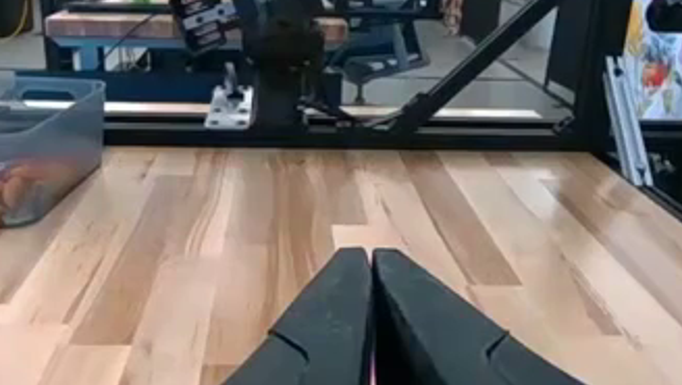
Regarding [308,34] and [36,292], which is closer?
[36,292]

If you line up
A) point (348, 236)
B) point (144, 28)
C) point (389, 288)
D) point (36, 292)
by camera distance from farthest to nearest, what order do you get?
point (144, 28) > point (348, 236) > point (36, 292) > point (389, 288)

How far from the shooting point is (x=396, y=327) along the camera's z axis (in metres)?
0.083

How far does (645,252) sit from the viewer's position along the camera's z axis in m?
0.554

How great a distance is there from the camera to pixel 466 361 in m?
0.069

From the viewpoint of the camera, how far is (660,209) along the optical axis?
2.098 ft

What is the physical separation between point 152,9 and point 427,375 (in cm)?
187.9

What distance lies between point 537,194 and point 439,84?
0.174 meters

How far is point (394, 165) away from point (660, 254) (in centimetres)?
27.6

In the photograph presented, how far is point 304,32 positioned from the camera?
0.705 meters

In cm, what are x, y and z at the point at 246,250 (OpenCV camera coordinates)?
(-7.4, 4.5, 52.6)

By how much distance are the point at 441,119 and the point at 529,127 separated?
0.110 metres

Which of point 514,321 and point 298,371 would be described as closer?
point 298,371

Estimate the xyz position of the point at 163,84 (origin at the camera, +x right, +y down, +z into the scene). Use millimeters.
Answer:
(-466, -283, 1731)

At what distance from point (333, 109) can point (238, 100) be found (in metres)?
0.134

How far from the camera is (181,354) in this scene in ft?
1.314

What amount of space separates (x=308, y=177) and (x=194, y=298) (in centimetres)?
24.1

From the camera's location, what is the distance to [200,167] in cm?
69.3

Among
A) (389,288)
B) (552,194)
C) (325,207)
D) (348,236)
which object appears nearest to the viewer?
(389,288)

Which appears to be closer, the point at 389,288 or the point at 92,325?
the point at 389,288

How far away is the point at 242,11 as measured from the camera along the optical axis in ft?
1.908

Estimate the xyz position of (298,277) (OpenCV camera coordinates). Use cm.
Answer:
(-3.2, 6.2, 49.2)

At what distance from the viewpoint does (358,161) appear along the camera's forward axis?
727mm
